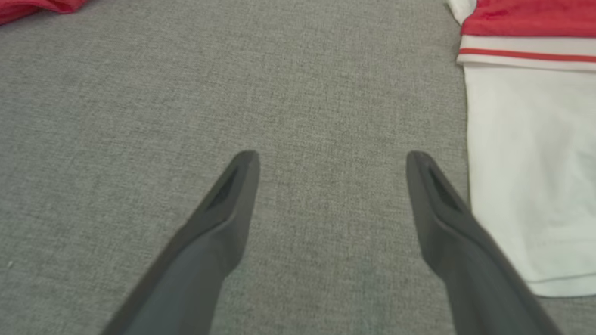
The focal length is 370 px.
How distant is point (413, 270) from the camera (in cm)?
13.9

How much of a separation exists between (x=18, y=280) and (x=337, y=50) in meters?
0.173

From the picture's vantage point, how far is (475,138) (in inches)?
6.65

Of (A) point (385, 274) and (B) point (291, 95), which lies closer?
(A) point (385, 274)

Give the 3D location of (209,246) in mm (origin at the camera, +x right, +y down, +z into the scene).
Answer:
(-18, 16, 78)

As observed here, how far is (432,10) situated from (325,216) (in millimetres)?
171

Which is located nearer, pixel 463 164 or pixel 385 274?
pixel 385 274

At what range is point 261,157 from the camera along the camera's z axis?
161mm

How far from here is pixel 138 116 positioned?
0.554 feet

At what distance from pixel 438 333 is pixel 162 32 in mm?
195

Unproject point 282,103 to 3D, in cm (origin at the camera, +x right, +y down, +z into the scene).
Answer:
(-0.7, -3.1, 17.8)

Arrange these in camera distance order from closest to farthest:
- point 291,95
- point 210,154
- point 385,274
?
point 385,274 < point 210,154 < point 291,95

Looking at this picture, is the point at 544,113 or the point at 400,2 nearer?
the point at 544,113

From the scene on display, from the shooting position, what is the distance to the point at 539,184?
15.2 centimetres

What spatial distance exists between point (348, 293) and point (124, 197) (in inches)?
3.66

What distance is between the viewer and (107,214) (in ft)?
0.474

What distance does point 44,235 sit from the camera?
0.458 ft

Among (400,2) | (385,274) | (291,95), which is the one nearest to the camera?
(385,274)

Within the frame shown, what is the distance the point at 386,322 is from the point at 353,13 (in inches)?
7.06

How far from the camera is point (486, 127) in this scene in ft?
0.563

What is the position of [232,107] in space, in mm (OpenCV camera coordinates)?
(-31, -29, 174)

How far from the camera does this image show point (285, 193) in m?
0.152

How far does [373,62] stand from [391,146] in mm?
58
